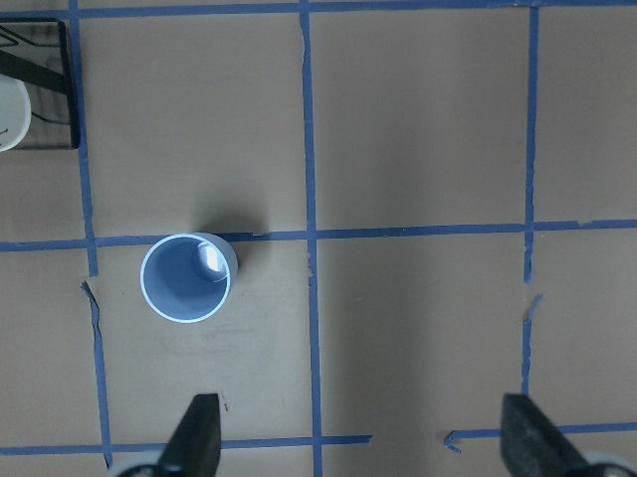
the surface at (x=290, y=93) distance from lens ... 489 mm
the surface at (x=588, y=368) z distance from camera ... 528 mm
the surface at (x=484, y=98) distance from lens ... 494 mm
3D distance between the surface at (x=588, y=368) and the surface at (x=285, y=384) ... 349 mm
